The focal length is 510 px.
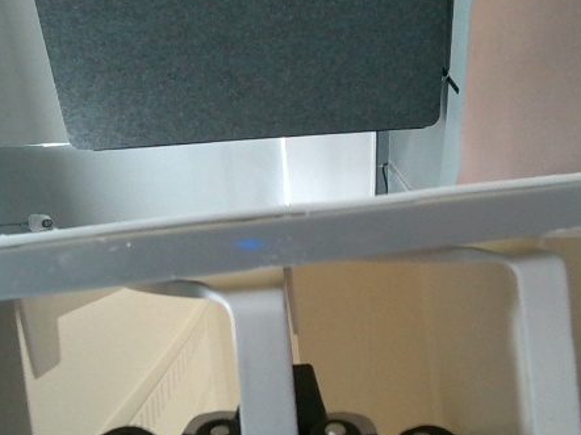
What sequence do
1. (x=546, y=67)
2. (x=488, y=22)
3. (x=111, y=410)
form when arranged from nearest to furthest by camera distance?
1. (x=111, y=410)
2. (x=546, y=67)
3. (x=488, y=22)

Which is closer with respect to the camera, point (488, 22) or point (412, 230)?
point (412, 230)

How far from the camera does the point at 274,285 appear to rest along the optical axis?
0.365 feet

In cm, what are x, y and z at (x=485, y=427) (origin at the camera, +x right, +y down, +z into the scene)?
(6.3, 6.7, 15.9)

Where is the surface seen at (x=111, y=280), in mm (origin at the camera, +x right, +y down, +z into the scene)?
(-36, 13, 105)

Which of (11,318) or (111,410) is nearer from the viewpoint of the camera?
(11,318)

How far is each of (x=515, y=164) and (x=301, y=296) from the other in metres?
0.27

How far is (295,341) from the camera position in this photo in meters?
0.28

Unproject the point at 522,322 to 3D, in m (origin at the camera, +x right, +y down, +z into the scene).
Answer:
(0.056, 0.025, 0.119)

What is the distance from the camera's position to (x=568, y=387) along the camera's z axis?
0.385 feet

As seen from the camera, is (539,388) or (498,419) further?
(498,419)

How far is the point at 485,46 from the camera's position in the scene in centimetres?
50.1

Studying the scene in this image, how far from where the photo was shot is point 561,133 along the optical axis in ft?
1.23

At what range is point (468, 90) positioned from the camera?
0.55 metres

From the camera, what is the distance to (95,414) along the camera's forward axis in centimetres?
17.1

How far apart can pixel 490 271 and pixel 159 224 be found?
0.09 meters

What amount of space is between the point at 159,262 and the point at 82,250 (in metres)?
0.02

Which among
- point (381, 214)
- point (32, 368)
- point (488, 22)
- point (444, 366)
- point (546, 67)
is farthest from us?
point (488, 22)

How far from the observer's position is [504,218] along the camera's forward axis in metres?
0.11

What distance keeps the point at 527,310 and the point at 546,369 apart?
1.5cm

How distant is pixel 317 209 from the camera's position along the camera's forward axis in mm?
105

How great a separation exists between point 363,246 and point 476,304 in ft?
0.23

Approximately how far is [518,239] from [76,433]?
135 millimetres
